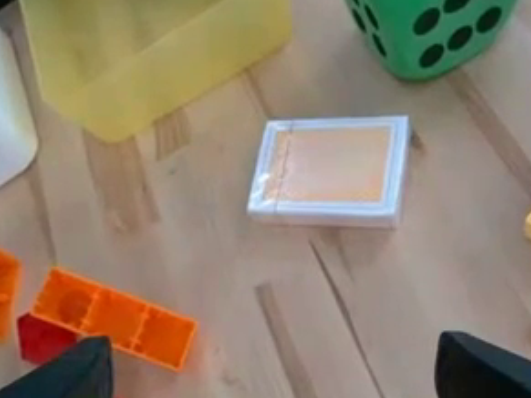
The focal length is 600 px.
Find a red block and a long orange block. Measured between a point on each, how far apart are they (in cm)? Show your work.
Red block: pixel (44, 340), depth ≈ 39.4 cm
Long orange block: pixel (150, 333), depth ≈ 36.1 cm
Gap in the image plane ≈ 7.5 cm
Depth gap = 39.4 - 36.1 = 3.3 cm
Total distance = √(gap in the image plane² + depth gap²) = √(7.5² + 3.3²) = 8.2 cm
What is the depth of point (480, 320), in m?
0.311
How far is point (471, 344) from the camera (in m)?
0.100
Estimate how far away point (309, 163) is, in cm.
36.5
